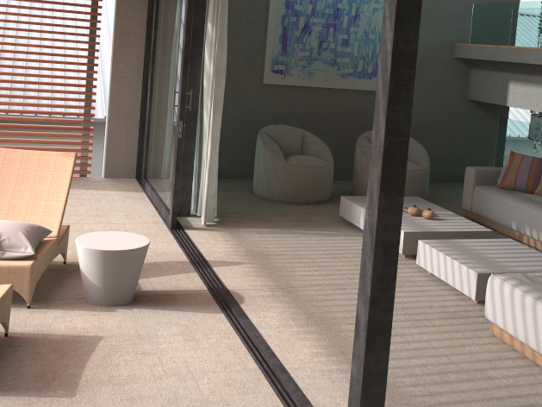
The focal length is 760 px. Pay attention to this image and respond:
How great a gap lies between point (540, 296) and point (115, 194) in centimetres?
515

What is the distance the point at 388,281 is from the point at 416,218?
3.84 metres

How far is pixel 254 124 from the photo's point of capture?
9.70 metres

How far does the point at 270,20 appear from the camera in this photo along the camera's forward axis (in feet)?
30.9

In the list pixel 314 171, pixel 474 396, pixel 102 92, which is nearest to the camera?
pixel 474 396

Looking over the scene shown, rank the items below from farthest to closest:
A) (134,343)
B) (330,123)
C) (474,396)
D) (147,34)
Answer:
(330,123), (147,34), (134,343), (474,396)

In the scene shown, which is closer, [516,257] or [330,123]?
[516,257]

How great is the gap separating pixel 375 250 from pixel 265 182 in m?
5.31

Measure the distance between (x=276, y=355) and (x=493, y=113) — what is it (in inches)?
287

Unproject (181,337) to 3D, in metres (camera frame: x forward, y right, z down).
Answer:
(4.72, -0.52, 0.78)

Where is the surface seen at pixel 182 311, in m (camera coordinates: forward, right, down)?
(5.14, -0.57, 0.69)

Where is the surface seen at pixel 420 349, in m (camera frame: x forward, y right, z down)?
(4.71, 0.90, 0.87)

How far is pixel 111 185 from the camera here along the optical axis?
890 centimetres

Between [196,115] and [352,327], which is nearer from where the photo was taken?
[352,327]

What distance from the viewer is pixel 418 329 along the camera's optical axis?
198 inches

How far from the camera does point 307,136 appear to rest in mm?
9096

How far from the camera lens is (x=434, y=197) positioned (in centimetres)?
951

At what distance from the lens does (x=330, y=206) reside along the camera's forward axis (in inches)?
337

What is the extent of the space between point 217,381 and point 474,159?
294 inches

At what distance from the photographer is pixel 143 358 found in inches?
173

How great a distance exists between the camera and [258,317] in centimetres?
506

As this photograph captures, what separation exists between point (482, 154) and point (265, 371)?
7.33m

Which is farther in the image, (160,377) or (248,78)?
(248,78)
